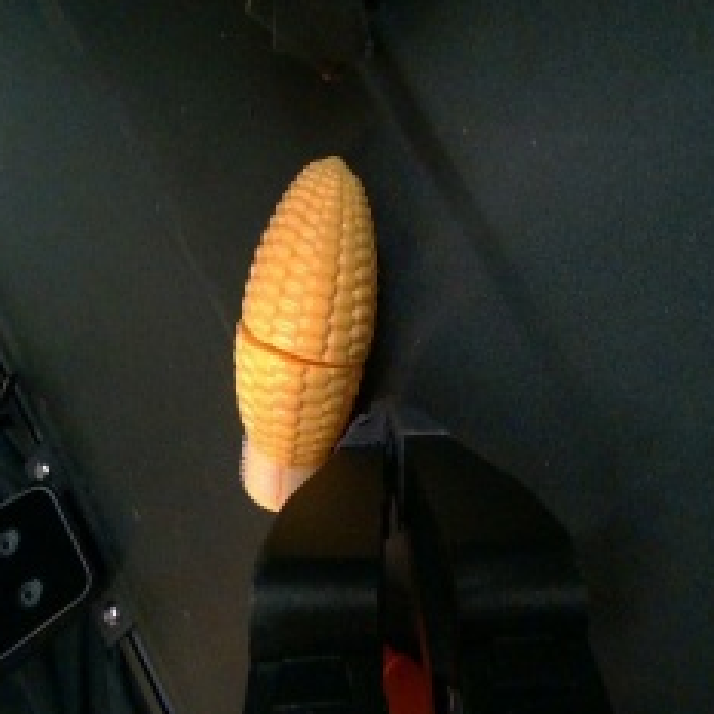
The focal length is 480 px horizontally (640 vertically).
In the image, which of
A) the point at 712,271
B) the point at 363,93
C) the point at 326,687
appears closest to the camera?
the point at 326,687

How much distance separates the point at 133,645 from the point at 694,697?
216 millimetres

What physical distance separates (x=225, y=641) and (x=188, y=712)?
0.037 metres

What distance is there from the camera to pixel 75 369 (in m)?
0.207

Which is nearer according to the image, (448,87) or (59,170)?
(448,87)

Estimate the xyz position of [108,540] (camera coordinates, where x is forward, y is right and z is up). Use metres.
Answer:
(0.211, -0.109, -0.060)

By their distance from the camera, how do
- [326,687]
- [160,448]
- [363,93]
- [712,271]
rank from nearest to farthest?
[326,687] → [712,271] → [363,93] → [160,448]

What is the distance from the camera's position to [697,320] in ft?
0.387

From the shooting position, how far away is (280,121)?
0.523 ft

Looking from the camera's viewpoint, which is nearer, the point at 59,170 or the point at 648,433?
the point at 648,433

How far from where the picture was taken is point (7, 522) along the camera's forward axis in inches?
7.73

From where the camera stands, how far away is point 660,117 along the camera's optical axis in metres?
0.117

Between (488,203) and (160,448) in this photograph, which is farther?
(160,448)

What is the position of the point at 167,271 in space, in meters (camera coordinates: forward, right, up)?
(0.183, -0.072, 0.024)

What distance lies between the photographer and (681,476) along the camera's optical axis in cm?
12.1

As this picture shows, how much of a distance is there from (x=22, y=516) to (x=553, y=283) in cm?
21.4

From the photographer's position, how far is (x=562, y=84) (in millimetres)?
126

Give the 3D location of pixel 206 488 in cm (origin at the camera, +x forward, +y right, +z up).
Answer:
(18.4, -5.7, -3.8)

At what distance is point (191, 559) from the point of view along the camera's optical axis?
0.191 meters

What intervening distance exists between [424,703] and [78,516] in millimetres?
168

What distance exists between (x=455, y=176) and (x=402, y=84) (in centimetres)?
2.6

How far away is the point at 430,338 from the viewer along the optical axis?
5.68 inches

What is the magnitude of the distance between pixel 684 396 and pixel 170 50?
0.184 metres
